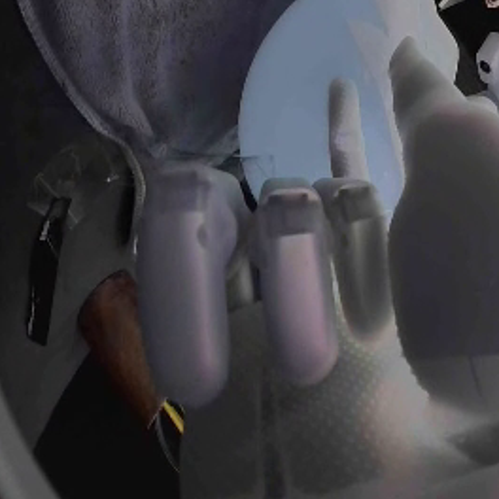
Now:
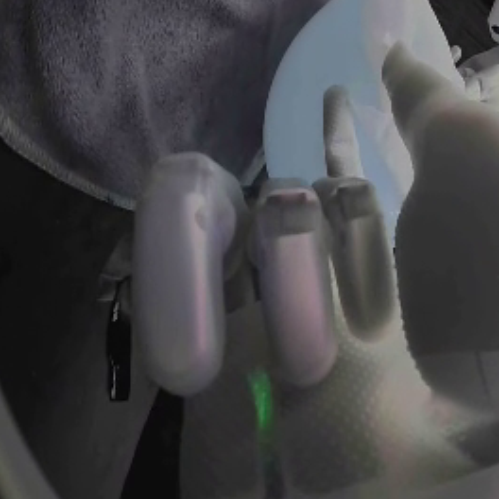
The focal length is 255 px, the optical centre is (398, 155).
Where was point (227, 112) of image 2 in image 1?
[207, 63]
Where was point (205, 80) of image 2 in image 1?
[192, 11]
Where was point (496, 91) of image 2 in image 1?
hidden
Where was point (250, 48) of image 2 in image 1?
[244, 2]
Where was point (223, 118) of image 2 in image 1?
[201, 67]
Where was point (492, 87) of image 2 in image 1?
hidden
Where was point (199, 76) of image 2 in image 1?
[187, 3]
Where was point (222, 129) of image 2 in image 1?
[197, 80]
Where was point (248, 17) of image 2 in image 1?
out of view
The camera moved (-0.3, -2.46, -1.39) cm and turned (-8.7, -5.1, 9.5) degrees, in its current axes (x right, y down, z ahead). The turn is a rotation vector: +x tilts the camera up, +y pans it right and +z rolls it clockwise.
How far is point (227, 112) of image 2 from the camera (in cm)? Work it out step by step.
Match in image 1: (207, 63)
Lens distortion: too large to triangulate
Depth ≈ 15.3 cm
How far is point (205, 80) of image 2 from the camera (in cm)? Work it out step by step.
Match in image 1: (192, 11)
Lens distortion: too large to triangulate
Depth ≈ 11.4 cm
